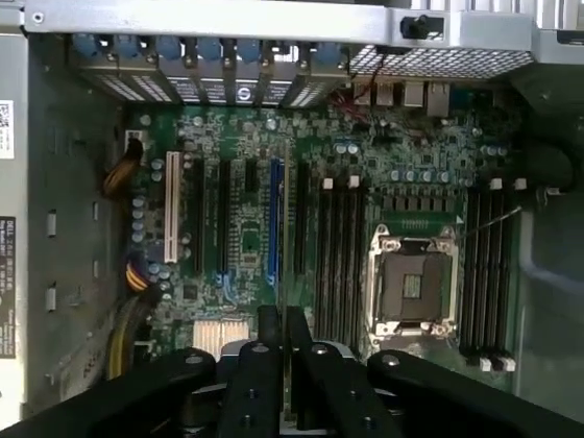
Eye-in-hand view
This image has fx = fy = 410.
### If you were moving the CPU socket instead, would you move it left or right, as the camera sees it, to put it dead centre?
left

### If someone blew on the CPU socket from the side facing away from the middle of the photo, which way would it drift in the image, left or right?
left

